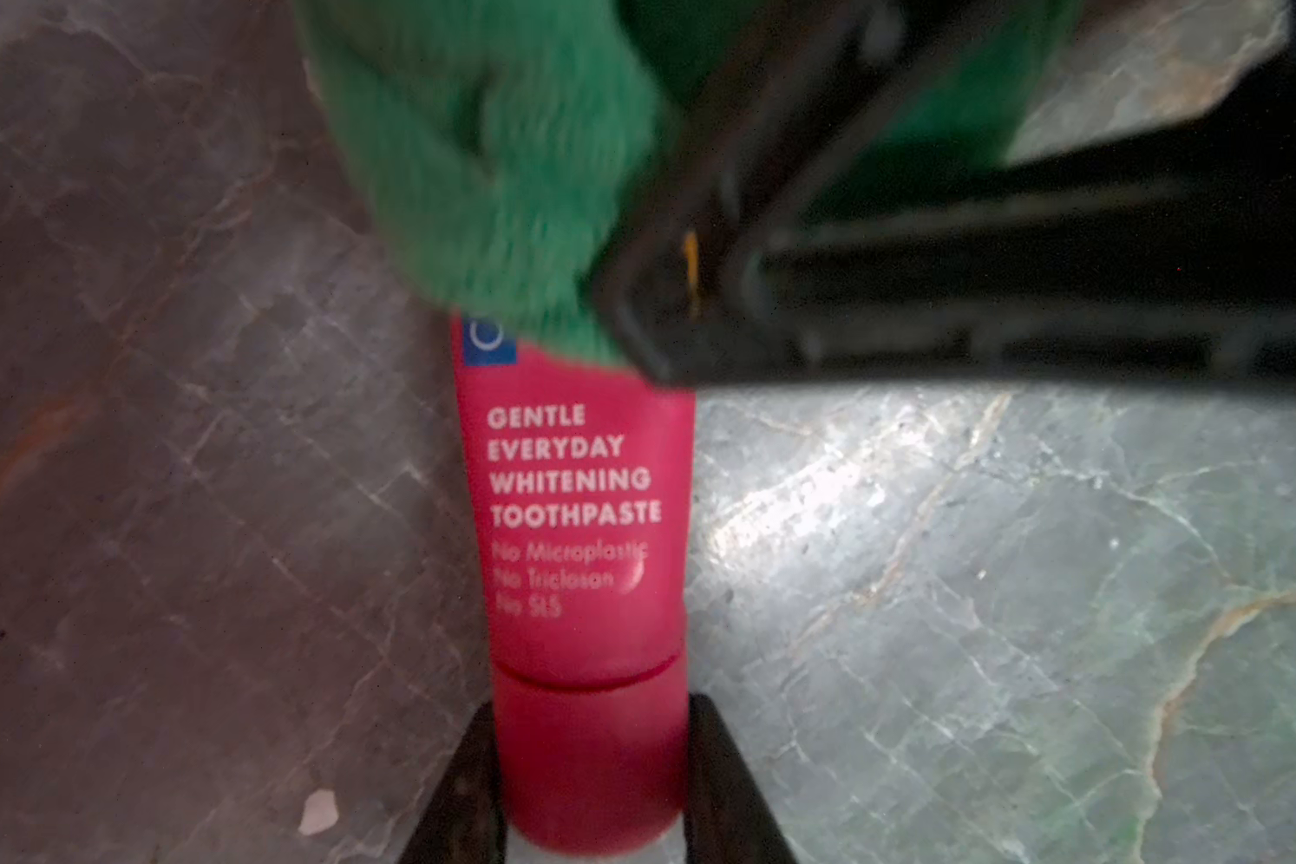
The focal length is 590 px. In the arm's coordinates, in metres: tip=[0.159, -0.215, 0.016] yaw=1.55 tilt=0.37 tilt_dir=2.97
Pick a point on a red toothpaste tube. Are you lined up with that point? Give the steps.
Red toothpaste tube: at (579, 511)
Spot straight below the gripper: (595, 726)
Offset right in the picture ≈ -0.003 m
Offset up in the picture ≈ 0.039 m
Picture right, in the arm's axes = (cos(yaw), sin(yaw)) = (cos(1.55), sin(1.55)) = (0.021, 1.000)
Picture up, in the arm's axes = (-sin(yaw), cos(yaw)) = (-1.000, 0.021)
Move = offset right · picture right + offset up · picture up = -0.003 · (0.021, 1.000) + 0.039 · (-1.000, 0.021) = (-0.039, -0.002) m
Target = tip + move = (0.159, -0.215) + (-0.039, -0.002) = (0.120, -0.217) m
Length of the move = √((-0.039)² + (-0.002)²) = 0.039 m
Lined up (within 0.02 m)? 0.039 ≥ 0.02, so no
